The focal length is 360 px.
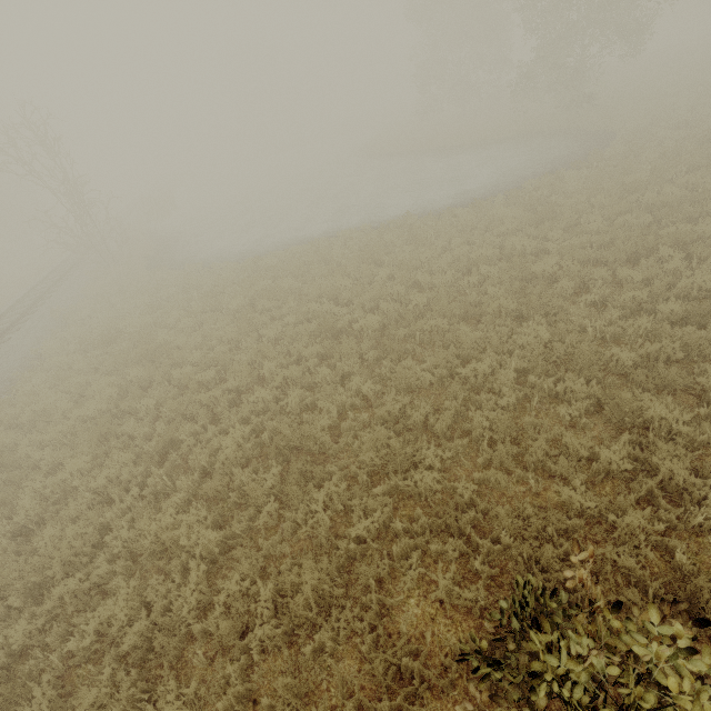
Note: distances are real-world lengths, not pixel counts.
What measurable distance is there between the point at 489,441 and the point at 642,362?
319 cm

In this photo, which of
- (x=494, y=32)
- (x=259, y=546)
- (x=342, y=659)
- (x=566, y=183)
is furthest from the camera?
(x=494, y=32)

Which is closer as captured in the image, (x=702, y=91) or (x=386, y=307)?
(x=386, y=307)

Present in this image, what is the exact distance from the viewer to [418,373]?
7543 millimetres

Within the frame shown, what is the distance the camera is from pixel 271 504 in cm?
596

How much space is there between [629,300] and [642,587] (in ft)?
19.2

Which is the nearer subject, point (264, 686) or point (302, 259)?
point (264, 686)

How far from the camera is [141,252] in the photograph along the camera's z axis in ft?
78.9

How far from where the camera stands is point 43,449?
9094 mm

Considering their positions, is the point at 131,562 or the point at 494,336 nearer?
the point at 131,562

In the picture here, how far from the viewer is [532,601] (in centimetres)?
316

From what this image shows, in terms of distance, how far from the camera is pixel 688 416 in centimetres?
514

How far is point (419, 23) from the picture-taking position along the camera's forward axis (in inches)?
1217

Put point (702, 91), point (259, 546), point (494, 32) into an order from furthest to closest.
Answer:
1. point (494, 32)
2. point (702, 91)
3. point (259, 546)

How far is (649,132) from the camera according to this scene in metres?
16.3

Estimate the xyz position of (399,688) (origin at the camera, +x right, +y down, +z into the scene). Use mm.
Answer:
(493, 3736, 3992)

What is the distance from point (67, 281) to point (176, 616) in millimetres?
23104

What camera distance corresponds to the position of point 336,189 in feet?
86.9

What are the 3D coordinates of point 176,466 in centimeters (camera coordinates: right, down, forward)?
(-386, 238, 765)

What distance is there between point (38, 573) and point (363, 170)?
30.8m
